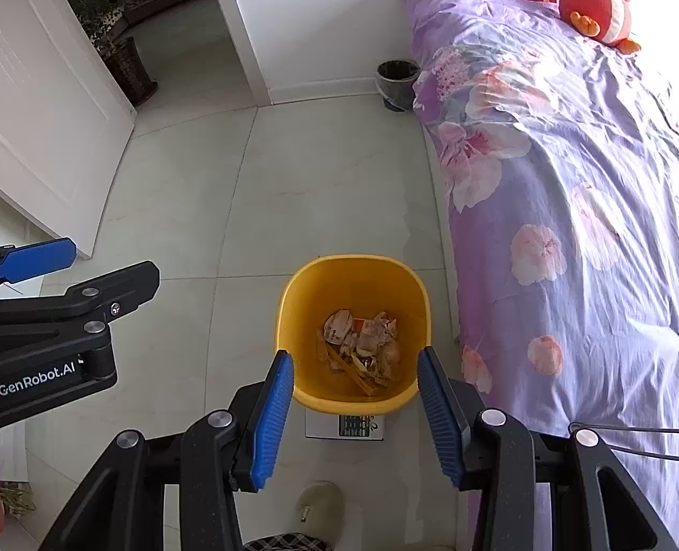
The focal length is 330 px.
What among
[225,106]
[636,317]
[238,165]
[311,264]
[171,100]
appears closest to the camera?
[636,317]

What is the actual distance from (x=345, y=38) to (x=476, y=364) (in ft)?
3.708

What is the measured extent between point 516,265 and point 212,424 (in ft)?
1.200

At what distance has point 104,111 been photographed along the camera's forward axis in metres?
1.115

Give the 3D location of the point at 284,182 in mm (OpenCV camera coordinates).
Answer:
(-184, -308, 1044)

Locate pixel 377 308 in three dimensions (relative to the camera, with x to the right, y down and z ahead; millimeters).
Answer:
(74, 64, 631)

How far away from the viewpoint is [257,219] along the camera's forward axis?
0.999m

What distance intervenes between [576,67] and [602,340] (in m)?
0.626

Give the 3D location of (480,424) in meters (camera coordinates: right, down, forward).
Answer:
(0.036, 0.039, 0.073)

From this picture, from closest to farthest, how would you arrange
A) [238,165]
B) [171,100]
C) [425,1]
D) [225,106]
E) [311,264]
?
[311,264] → [425,1] → [238,165] → [225,106] → [171,100]

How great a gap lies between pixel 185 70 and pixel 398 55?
136.8 cm

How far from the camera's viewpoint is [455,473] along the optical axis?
0.067 m

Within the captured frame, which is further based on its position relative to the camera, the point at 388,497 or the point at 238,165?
the point at 238,165

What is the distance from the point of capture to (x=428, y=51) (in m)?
0.567

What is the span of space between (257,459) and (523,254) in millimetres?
367

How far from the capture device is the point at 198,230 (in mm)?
1018

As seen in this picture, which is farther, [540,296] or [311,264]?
[311,264]

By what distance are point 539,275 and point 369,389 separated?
1.154 ft

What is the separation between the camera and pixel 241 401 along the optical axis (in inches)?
3.66

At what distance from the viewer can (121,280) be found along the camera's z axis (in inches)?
4.49

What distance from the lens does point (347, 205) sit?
0.977 m

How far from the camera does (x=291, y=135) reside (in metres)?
1.132

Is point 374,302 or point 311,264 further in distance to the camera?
point 374,302
